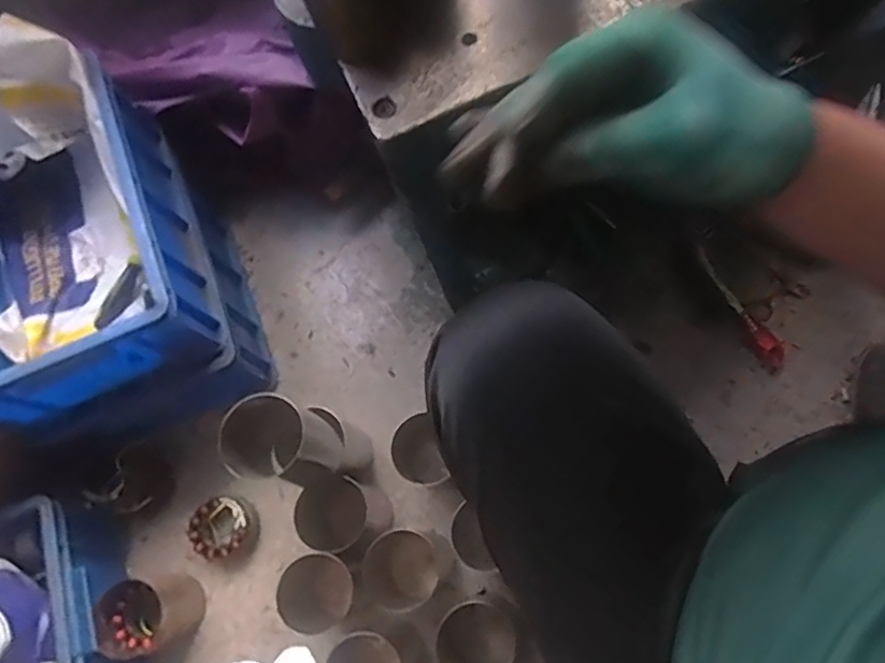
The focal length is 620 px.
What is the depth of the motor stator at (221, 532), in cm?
87.3
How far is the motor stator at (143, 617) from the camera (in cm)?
81.8
